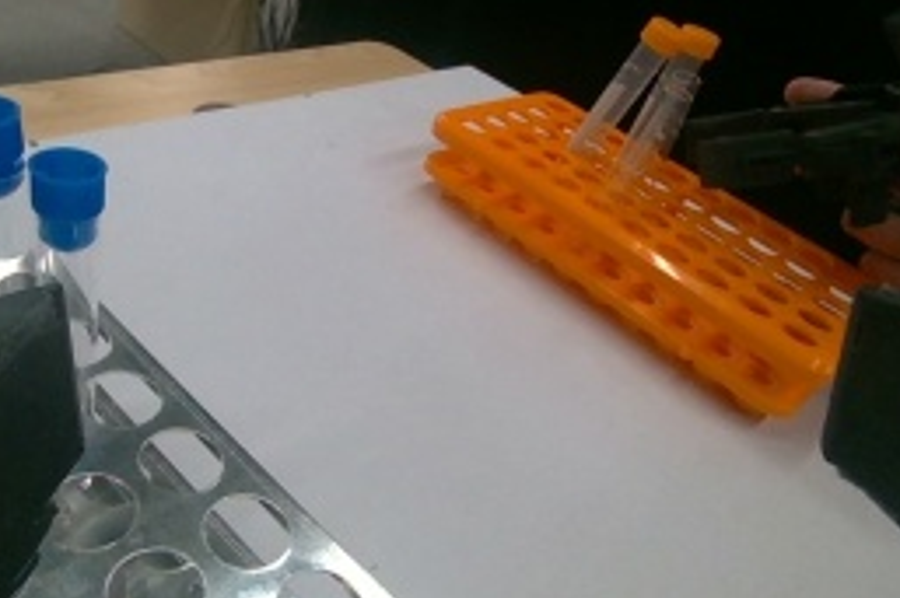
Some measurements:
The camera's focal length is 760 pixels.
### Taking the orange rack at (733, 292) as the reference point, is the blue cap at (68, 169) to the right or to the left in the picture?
Left.

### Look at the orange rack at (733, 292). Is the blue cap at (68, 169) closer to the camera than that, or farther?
Closer.

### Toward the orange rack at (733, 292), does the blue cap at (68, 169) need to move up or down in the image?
Down.

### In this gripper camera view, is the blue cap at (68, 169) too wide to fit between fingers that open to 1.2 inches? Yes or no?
No.

